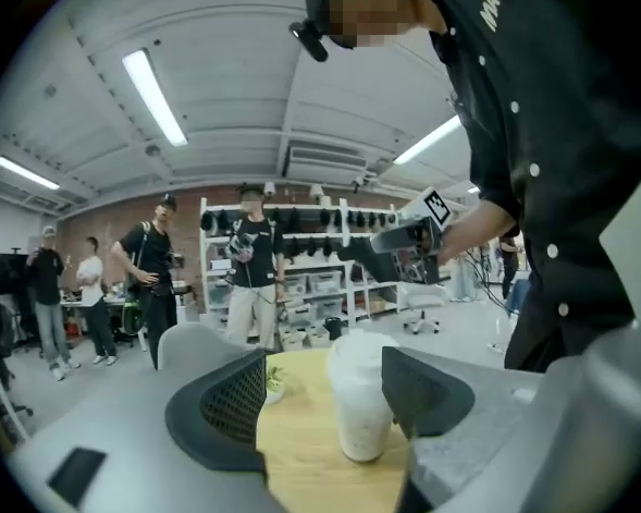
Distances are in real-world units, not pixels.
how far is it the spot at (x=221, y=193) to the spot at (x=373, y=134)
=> 262 centimeters
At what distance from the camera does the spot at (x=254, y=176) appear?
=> 268 centimeters
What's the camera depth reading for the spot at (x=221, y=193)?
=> 256 centimeters
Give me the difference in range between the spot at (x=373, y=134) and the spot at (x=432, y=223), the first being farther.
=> 189 centimeters
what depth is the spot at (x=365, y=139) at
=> 225 centimeters
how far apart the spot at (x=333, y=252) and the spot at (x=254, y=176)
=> 192 centimeters
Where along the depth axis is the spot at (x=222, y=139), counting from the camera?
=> 204 centimeters
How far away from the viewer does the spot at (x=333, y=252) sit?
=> 241 centimeters
